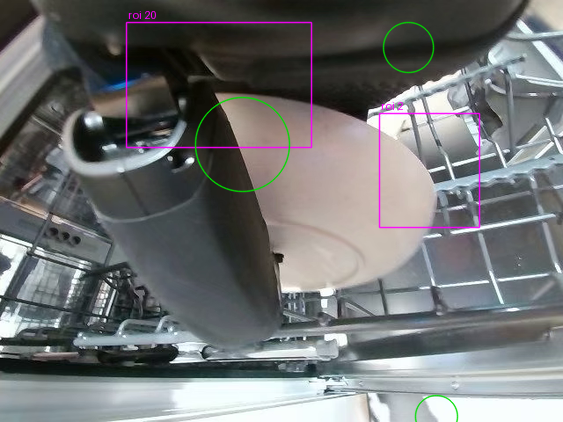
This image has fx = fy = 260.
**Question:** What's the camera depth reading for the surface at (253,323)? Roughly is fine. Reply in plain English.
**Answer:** Somewhere near 0.08 m.

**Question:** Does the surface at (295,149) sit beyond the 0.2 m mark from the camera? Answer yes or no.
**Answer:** no

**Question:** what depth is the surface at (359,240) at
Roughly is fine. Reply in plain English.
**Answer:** Depth: 0.12 m.

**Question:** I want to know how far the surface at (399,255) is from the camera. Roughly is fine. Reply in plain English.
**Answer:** Roughly 0.14 m from the viewpoint.

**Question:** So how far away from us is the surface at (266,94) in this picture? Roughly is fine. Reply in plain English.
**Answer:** It's roughly 0.07 m from the lens.

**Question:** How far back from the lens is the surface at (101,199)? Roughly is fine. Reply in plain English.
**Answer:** I'd estimate 0.05 m.

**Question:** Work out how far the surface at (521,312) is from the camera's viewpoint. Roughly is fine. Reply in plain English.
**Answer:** It's roughly 0.12 m from the lens.

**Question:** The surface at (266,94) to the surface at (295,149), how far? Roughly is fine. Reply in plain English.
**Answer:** roughly 0.02 m

